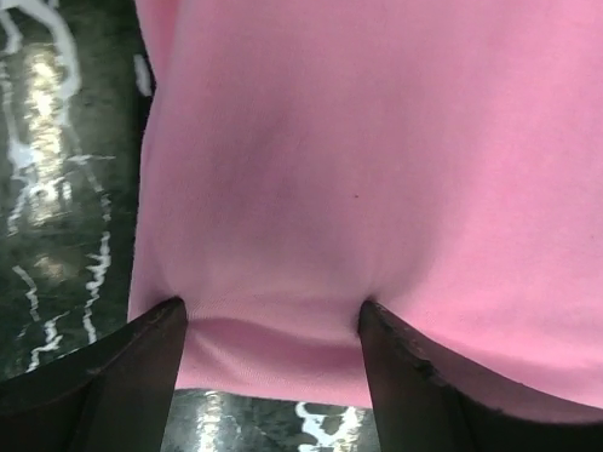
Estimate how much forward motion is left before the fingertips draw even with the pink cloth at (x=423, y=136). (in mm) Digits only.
29
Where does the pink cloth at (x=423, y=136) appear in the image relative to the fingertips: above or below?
above
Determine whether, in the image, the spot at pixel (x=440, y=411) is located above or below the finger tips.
below
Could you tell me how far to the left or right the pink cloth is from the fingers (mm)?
right 44
